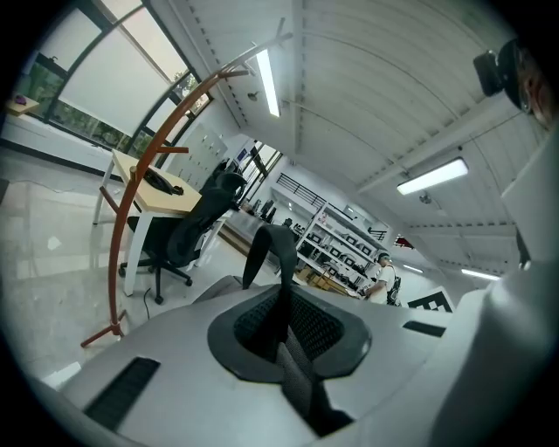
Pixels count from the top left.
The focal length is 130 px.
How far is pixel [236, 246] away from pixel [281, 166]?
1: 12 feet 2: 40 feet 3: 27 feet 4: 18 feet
1
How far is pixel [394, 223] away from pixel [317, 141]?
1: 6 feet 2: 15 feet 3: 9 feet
3
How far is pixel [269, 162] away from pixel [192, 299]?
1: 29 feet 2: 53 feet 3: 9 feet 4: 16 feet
4
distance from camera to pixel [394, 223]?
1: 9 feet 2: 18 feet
1
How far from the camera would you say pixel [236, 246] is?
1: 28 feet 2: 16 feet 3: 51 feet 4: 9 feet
4
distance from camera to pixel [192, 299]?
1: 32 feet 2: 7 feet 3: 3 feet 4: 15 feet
3
